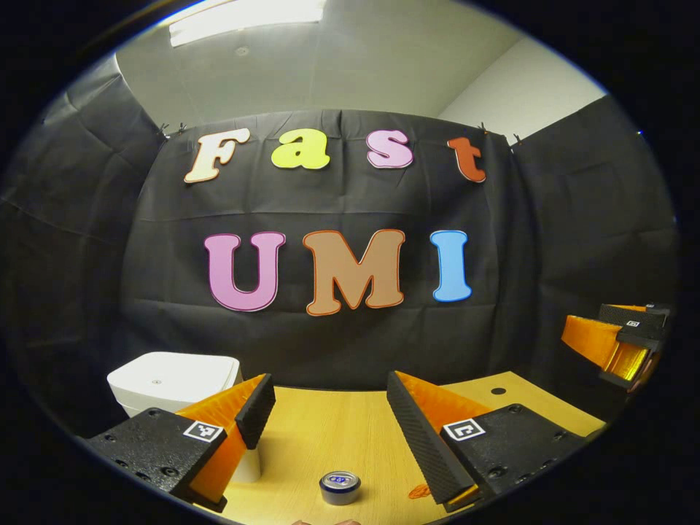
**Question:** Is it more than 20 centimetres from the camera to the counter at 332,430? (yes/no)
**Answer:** yes

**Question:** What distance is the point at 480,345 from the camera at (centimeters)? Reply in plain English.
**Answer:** Depth: 72.3 centimetres.

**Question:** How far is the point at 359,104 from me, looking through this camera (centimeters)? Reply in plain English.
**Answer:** Approximately 151.3 centimetres.

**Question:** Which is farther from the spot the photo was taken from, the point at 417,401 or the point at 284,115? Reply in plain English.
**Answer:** The more distant is the point at 284,115.

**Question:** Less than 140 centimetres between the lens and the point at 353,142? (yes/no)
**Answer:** yes

